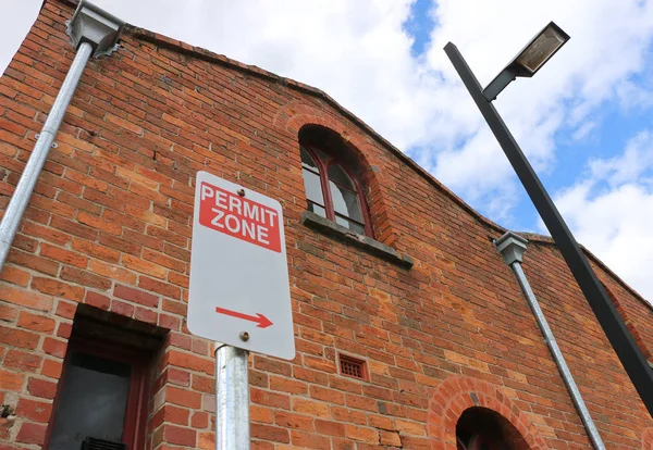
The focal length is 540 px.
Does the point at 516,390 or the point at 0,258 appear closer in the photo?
the point at 0,258

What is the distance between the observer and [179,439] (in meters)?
2.75

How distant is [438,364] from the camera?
4469 millimetres

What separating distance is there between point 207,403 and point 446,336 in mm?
2512

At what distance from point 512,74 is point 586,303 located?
454 cm

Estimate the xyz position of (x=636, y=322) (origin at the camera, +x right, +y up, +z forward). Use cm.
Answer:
(514, -162, 890)

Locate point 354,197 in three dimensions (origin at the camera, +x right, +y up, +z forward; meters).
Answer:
(0.31, 0.31, 6.04)

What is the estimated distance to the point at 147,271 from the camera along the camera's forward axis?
10.8 feet

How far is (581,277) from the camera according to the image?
352 cm

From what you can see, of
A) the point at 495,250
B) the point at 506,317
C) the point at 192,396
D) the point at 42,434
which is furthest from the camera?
the point at 495,250

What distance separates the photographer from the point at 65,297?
2867 mm

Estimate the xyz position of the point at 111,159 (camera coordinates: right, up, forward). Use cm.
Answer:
(-146, 45, 366)

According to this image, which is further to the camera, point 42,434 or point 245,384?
point 42,434

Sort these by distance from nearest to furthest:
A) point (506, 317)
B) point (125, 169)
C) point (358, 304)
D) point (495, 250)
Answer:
point (125, 169)
point (358, 304)
point (506, 317)
point (495, 250)

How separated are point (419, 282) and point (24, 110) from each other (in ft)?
11.6

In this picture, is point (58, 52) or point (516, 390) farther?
point (516, 390)

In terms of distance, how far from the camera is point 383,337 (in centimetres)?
428

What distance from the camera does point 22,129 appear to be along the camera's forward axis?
11.0 feet

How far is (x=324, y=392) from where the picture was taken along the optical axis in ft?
11.6

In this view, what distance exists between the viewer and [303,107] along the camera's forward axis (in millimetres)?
5977

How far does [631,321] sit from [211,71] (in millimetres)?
7707

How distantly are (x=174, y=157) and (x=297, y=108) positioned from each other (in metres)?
2.13

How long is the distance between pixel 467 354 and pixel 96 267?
128 inches
